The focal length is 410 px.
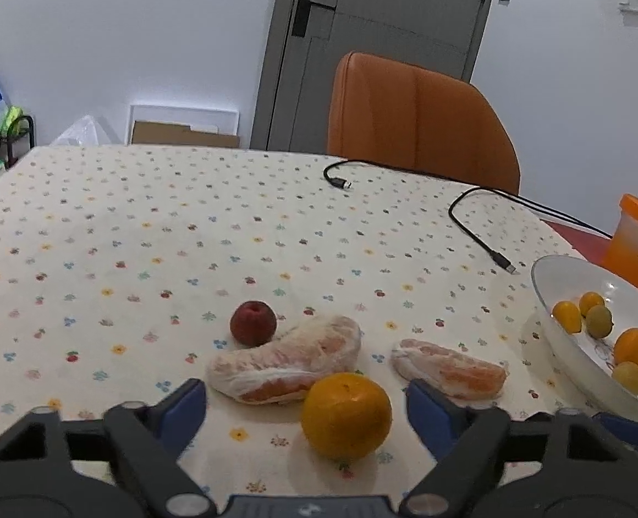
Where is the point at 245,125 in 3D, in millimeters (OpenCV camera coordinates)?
(-297, -550, 1604)

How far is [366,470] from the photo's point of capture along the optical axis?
0.161 m

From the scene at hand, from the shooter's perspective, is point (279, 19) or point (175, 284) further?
point (279, 19)

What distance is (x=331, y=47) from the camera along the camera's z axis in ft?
4.848

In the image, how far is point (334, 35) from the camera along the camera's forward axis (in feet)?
4.771

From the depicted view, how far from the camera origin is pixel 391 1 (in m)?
1.403

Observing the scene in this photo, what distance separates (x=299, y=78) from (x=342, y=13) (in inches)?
12.86

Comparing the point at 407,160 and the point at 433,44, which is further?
the point at 433,44

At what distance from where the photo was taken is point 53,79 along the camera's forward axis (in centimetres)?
131.8

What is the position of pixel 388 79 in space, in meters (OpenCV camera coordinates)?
(0.119, -0.307, 0.646)

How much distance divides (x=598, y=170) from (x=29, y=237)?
123.9cm

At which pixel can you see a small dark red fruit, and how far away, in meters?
(253, 323), 0.210 meters

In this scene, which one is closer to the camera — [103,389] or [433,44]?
[103,389]

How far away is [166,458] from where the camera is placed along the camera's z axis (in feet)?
0.229

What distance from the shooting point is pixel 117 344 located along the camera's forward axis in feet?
0.634

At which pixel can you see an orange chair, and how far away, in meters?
[418,122], 0.715 meters

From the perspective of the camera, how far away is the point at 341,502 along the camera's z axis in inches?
2.28

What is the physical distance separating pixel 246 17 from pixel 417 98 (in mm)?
1037

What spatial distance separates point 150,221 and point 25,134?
162.0cm
